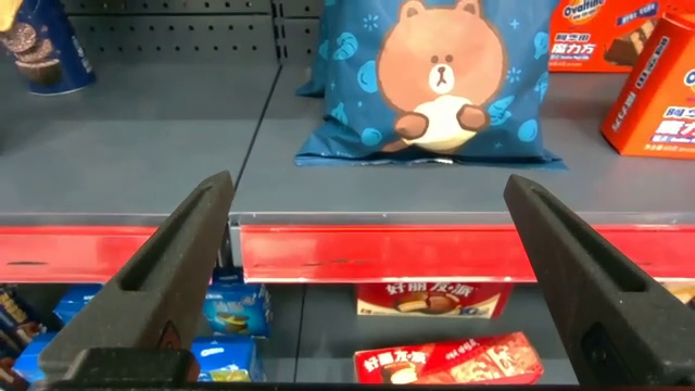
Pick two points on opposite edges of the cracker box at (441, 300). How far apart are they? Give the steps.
Physical size ≈ 25.8 cm
Endpoints: (357, 300), (507, 300)
Size in the image = 507 − 357 = 150 px
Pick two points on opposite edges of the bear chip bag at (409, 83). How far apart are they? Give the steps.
Physical size ≈ 15.8 cm
Endpoints: (327, 83), (547, 83)
Size in the image = 547 − 327 = 220 px
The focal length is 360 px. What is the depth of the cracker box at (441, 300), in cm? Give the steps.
Depth = focal length × physical size / size in the image = 360 × 25.8 / 150 = 61.9 cm
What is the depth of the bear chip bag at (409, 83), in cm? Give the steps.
Depth = focal length × physical size / size in the image = 360 × 15.8 / 220 = 25.9 cm
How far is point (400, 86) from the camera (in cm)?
24.1
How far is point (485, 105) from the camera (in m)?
0.244
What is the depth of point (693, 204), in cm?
24.1
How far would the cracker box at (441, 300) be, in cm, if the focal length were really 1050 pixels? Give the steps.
Depth = focal length × physical size / size in the image = 1050 × 25.8 / 150 = 180.6 cm
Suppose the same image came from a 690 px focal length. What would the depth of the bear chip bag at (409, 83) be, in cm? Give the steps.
Depth = focal length × physical size / size in the image = 690 × 15.8 / 220 = 49.6 cm
